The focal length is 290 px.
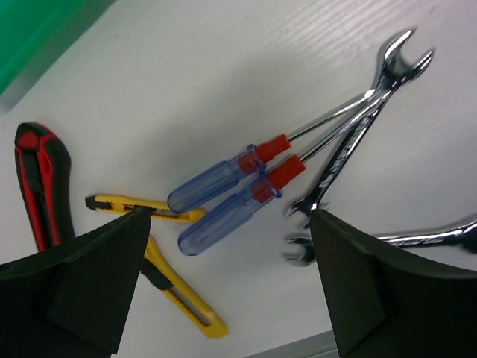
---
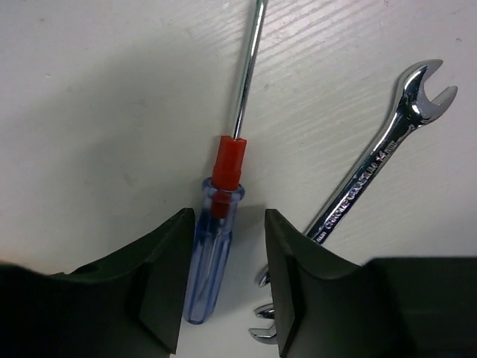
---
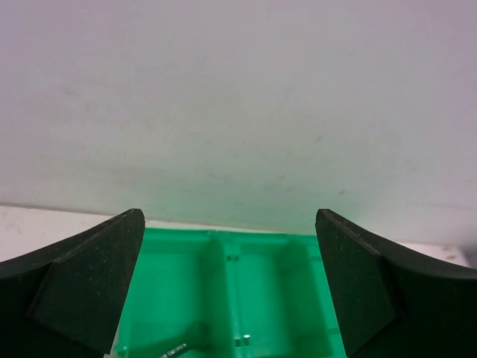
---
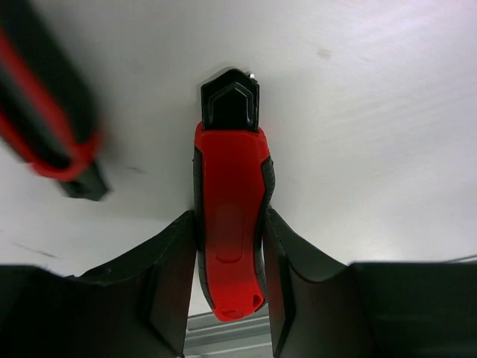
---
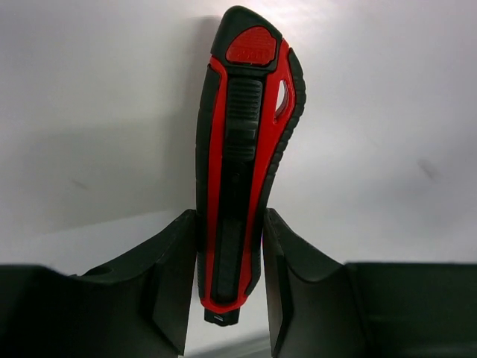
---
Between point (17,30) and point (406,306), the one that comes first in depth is point (406,306).
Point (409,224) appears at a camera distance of 0.209 m.
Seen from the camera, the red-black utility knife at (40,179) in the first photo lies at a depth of 0.233 m.
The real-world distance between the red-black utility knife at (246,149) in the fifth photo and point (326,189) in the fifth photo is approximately 0.077 m.
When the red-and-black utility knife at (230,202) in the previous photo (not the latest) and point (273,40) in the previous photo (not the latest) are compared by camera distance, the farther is the red-and-black utility knife at (230,202) in the previous photo (not the latest).
